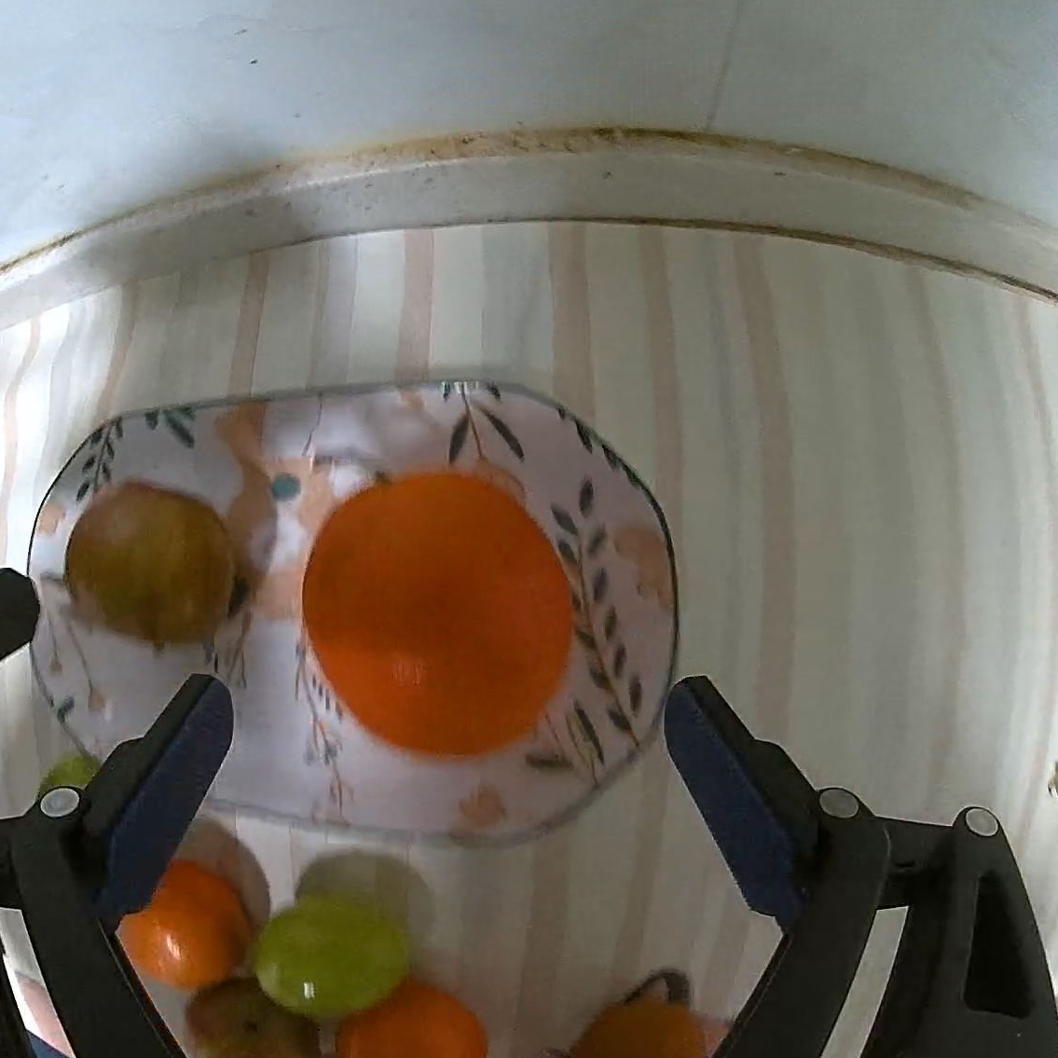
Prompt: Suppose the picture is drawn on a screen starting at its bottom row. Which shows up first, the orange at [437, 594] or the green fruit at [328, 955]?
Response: the green fruit

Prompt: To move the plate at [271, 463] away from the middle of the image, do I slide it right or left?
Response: left

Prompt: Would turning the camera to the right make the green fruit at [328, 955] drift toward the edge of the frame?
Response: yes

